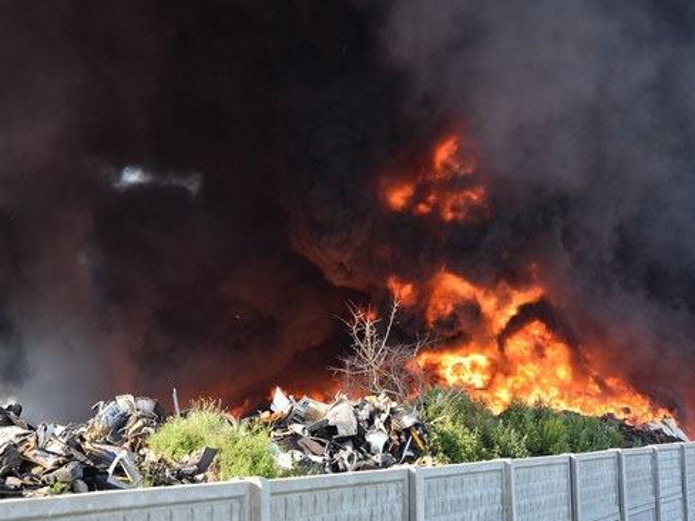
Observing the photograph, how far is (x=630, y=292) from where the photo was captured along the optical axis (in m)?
46.2

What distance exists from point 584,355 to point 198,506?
133 feet

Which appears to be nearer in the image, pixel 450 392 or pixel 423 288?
pixel 450 392

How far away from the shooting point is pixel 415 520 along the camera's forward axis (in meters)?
6.26

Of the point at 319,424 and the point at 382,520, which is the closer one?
the point at 382,520

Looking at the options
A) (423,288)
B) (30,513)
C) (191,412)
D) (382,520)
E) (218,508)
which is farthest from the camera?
(423,288)

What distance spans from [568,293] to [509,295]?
3556 millimetres

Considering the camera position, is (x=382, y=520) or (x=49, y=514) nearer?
(x=49, y=514)

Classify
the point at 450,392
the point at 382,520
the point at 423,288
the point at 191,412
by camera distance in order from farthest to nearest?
1. the point at 423,288
2. the point at 450,392
3. the point at 191,412
4. the point at 382,520

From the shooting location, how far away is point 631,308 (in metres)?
45.6

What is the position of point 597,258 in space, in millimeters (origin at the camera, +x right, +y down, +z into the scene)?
(13185, -112, 46523)

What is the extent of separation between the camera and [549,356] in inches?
1620

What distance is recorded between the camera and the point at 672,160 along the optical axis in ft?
157

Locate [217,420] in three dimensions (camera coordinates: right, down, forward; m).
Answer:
(-1.77, 2.18, 12.15)

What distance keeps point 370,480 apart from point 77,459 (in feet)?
17.3

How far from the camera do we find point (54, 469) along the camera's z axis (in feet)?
32.1

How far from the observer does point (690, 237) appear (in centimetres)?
4713

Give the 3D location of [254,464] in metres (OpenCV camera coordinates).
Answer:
(-1.15, 2.52, 10.98)

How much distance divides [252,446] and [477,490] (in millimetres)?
4546

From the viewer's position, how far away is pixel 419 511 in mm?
6308

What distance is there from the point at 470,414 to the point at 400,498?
992 cm

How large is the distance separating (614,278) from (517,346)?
8.75 m

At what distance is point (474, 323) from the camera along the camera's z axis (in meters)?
42.0
